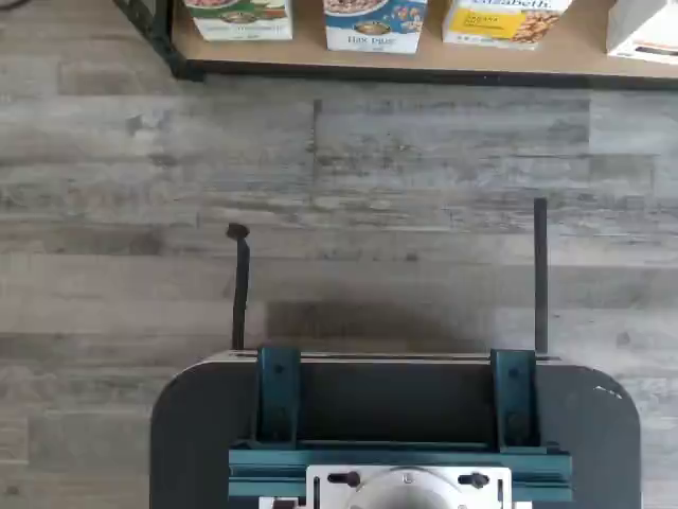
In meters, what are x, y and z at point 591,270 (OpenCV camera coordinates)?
(0.372, 0.007, 0.979)

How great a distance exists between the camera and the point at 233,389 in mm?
652

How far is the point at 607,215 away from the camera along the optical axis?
38.63 inches

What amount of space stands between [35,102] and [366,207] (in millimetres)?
540

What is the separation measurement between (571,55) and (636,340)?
0.433 meters

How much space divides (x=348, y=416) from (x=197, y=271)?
436mm

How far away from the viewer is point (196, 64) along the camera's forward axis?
93.7cm

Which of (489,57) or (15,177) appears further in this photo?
(15,177)

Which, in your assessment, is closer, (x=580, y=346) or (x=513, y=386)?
(x=513, y=386)

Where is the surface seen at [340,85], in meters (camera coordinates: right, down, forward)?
(-0.011, -0.279, 0.990)

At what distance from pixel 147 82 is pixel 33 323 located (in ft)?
1.357

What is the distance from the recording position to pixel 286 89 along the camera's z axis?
992 mm

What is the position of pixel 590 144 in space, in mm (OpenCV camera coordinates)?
(372, -186, 985)

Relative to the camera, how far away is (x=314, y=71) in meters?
0.946

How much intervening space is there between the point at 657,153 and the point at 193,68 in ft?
2.337

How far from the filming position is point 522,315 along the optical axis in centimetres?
97.9

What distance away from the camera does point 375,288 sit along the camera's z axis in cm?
98.4

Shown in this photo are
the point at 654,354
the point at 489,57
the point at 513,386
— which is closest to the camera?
the point at 513,386

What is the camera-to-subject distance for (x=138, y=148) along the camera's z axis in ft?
3.266

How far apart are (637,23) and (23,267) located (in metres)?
0.948

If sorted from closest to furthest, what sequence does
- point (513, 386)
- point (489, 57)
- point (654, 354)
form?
point (513, 386), point (489, 57), point (654, 354)

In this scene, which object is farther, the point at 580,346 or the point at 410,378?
the point at 580,346

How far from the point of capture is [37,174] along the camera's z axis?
100.0cm
